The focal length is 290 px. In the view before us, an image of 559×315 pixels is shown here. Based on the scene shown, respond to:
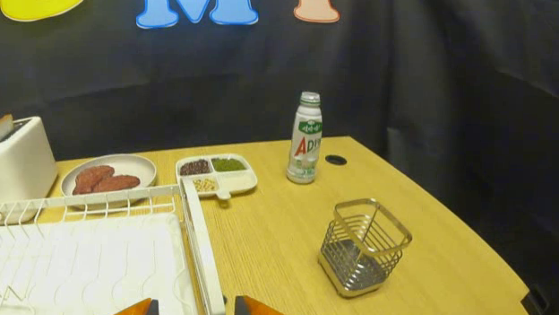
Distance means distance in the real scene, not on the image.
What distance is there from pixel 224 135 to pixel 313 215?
478mm

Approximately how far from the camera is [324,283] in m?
0.350

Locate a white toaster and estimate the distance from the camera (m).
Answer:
[7,162], 0.318 m

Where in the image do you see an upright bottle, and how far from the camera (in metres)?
[305, 138], 0.557 metres

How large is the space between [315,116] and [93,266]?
46.9 centimetres

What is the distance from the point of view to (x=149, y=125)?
0.751 meters

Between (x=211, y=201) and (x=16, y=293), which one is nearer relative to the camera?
(x=16, y=293)

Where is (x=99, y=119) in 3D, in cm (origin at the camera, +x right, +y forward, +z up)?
(-46.8, 67.3, 12.9)

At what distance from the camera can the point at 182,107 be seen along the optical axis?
78.2 centimetres

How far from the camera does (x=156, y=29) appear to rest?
67.0 centimetres

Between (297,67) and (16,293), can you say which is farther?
(297,67)

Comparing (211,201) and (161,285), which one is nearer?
(161,285)

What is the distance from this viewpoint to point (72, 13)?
1.750ft

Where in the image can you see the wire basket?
[364,248]

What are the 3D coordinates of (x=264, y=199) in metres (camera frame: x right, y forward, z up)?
(-0.026, 0.534, -0.088)

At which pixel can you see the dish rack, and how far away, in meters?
(59, 266), 0.294 meters

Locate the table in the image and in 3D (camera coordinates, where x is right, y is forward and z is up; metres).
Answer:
(426, 301), at (0.221, 0.321, -0.209)

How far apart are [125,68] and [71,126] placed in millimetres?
233

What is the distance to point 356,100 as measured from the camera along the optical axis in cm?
102.5

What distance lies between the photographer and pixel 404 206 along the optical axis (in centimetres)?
54.6

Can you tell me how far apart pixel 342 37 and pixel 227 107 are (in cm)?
49.8

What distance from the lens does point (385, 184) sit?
24.84 inches
